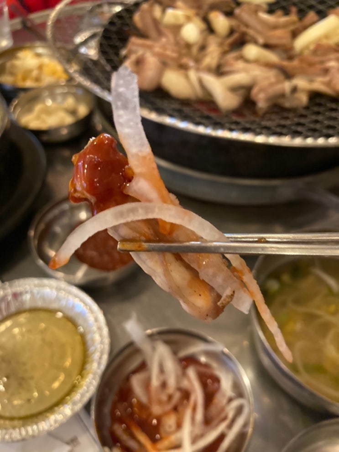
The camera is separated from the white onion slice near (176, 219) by 8.9 in.
